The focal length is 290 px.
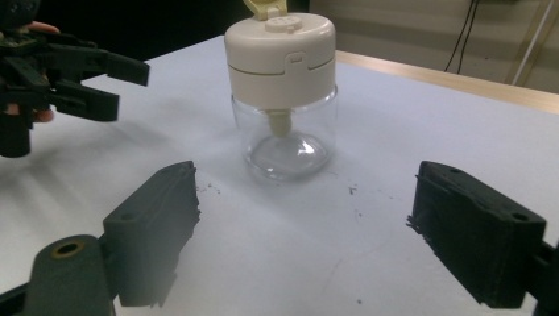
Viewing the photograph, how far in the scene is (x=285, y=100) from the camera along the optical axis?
0.635 feet

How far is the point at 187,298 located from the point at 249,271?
3.9 cm

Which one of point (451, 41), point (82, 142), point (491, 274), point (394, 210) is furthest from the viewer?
point (451, 41)

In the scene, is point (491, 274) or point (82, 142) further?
point (82, 142)

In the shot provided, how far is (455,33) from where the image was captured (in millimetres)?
1221

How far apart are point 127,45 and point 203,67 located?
1.367 ft

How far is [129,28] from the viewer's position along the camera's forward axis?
0.738 m

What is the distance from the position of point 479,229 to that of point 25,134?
34.2 centimetres

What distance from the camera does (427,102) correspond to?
0.325 m

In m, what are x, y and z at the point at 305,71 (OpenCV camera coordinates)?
(0.017, -0.055, 0.185)

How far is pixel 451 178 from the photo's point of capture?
82 mm

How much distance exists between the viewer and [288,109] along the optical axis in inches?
7.81

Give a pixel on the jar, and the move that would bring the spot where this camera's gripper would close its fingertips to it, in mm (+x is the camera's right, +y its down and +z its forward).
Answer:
[284,99], offset (-5, -46, 80)

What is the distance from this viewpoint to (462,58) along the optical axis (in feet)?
4.133

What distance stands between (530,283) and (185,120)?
32.7 centimetres

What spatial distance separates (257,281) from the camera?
0.569ft

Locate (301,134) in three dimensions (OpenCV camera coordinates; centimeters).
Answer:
(1.7, -1.7, 21.5)

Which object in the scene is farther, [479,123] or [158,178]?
[479,123]
